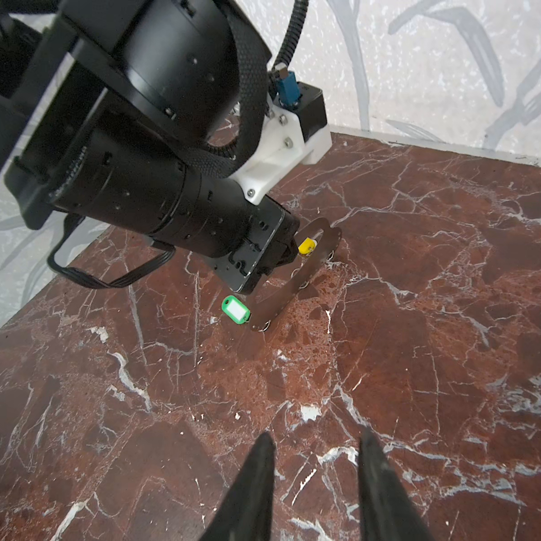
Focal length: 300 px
Input: find the forward offset of the green key tag from the fingertips along the gripper's axis
Output: ~20.9 centimetres
Input: Find the left/right offset of the green key tag relative to the tips of the gripper.
Output: 7.8 centimetres left
